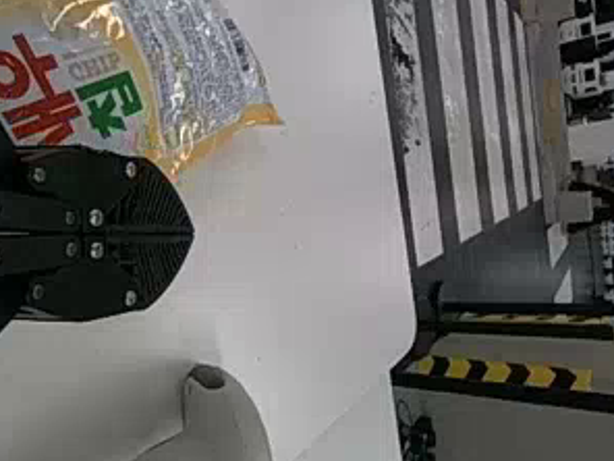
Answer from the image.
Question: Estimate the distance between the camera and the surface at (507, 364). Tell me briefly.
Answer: About 2.10 m.

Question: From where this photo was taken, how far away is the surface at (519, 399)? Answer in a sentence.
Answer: It's 1.30 m away.

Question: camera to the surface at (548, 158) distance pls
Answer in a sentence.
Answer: The surface at (548, 158) sits about 5.99 m away.

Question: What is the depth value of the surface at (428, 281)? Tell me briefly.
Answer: Depth: 2.54 m.

